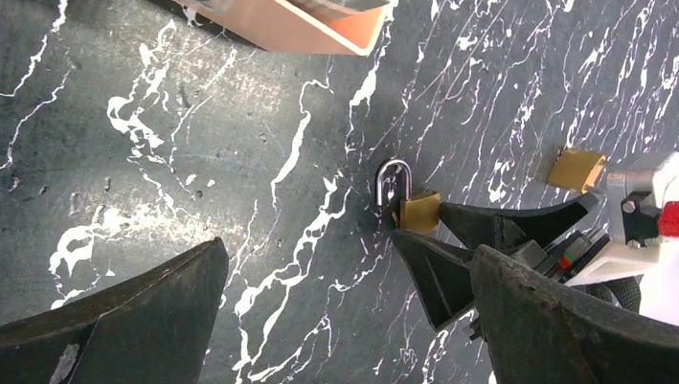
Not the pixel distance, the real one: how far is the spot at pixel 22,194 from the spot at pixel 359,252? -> roughly 21.0 cm
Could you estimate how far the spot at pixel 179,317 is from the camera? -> roughly 10.5 cm
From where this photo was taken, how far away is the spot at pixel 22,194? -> roughly 19.3 cm
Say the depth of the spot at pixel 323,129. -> roughly 27.1 cm
